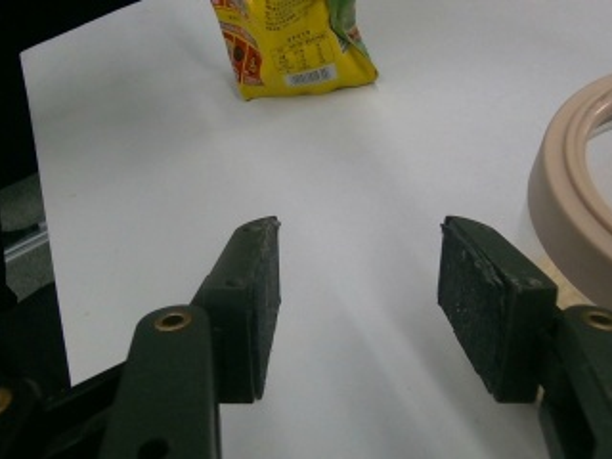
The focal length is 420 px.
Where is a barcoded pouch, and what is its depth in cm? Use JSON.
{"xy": [293, 43], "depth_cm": 25.4}
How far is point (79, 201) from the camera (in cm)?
26.8
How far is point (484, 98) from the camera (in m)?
0.26
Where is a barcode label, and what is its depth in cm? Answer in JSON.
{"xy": [324, 73], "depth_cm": 26.9}
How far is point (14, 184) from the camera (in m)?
1.36
